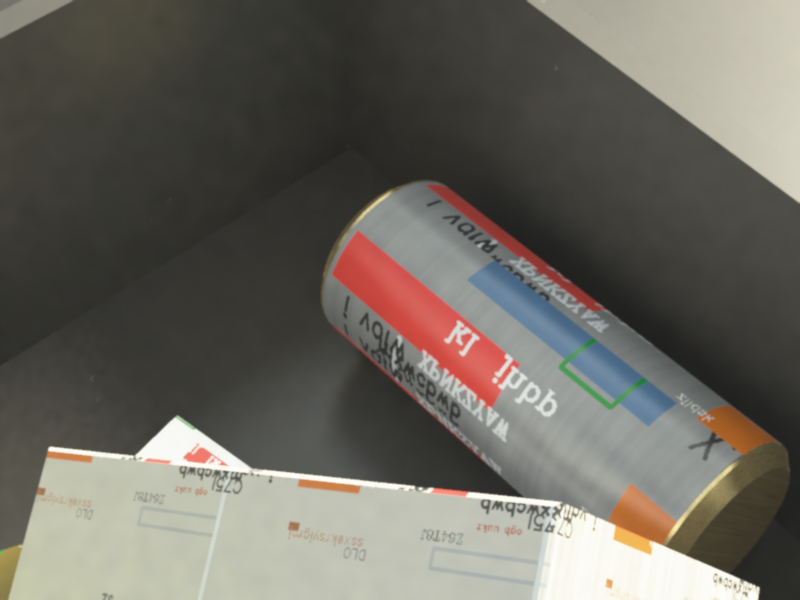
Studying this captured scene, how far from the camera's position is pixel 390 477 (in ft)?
1.381

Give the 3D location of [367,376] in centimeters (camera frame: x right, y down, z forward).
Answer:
(-1.0, 2.3, 44.2)

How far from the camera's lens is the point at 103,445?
428 mm

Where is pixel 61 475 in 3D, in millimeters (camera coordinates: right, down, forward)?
(-66, 34, 283)

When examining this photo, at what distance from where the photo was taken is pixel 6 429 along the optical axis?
0.431 m

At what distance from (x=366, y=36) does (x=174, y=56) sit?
67mm

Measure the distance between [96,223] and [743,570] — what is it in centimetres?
21.3

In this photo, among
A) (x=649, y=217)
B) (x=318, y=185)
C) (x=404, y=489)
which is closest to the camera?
(x=404, y=489)

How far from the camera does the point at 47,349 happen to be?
1.472ft

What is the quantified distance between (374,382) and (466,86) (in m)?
0.094

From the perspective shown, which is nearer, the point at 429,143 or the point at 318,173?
the point at 429,143

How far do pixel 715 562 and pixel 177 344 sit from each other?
179 mm

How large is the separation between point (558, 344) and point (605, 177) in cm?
4.9

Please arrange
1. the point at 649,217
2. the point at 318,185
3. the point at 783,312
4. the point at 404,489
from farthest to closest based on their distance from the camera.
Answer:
1. the point at 318,185
2. the point at 649,217
3. the point at 783,312
4. the point at 404,489

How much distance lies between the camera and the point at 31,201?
40.8 centimetres

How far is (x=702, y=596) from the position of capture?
0.833 feet

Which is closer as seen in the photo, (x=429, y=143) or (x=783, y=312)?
(x=783, y=312)

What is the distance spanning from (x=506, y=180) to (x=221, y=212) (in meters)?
0.100

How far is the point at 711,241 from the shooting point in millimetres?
365

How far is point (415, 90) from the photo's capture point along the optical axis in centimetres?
44.2

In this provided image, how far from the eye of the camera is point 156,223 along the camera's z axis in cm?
45.3

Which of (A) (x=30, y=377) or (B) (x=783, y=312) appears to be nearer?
(B) (x=783, y=312)

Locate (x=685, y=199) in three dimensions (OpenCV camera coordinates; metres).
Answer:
(0.072, -0.025, 0.364)
